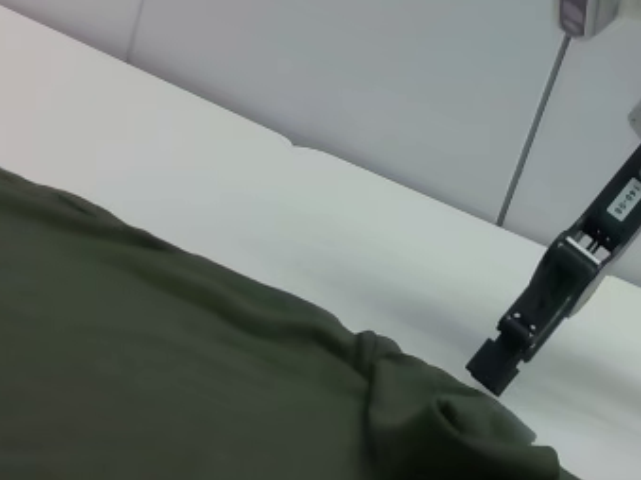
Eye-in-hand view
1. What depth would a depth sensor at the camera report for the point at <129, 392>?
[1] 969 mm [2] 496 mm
2
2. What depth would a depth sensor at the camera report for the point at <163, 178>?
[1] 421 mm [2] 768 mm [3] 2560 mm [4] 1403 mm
2
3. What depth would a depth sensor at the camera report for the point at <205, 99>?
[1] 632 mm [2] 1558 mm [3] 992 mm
3
